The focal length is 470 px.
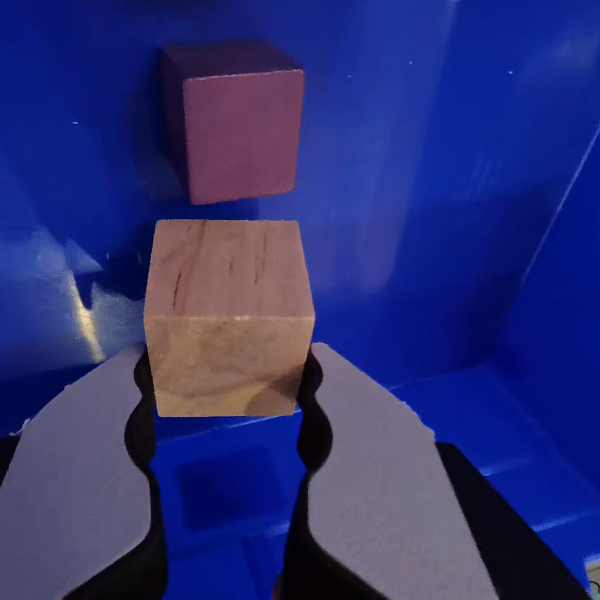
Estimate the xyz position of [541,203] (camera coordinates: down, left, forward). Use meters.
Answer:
(-0.031, -0.083, 0.191)

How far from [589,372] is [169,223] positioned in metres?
0.164

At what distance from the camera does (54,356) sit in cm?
14.5

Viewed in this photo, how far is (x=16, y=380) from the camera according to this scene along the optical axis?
14.4 cm

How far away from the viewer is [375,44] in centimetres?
13.5

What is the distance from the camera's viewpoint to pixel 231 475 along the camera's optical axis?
0.181m

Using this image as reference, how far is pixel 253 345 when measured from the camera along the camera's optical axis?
4.39 inches

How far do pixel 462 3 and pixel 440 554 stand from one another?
5.11 inches

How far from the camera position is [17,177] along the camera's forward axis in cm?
11.4

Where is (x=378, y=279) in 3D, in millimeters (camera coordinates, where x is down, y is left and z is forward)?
(-5, -27, 183)

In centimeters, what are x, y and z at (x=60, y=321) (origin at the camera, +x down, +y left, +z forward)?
(0.7, 7.6, 14.0)

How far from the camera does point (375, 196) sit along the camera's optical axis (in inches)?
6.34

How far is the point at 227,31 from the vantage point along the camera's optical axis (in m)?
0.119

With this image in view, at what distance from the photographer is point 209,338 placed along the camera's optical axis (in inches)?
4.24
